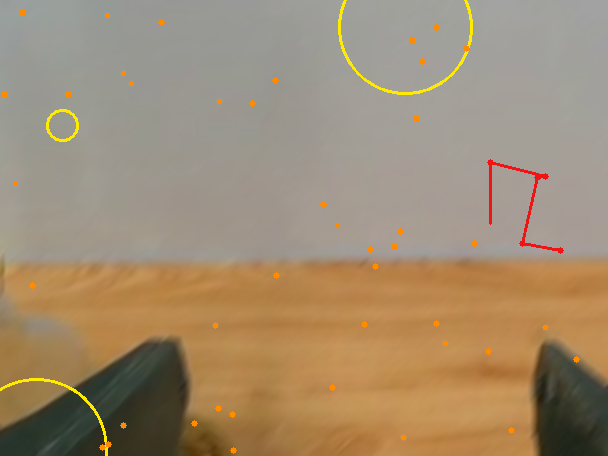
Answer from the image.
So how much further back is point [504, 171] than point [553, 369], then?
~46.7 cm
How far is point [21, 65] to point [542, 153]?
~30.3 cm
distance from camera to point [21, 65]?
~52.5 cm
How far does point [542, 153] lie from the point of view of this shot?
~58.1 cm
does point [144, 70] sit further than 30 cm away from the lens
yes
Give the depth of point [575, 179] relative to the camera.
~60.0 cm
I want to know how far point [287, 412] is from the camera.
~58.1 cm
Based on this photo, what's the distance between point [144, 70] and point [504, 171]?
~22.5 cm
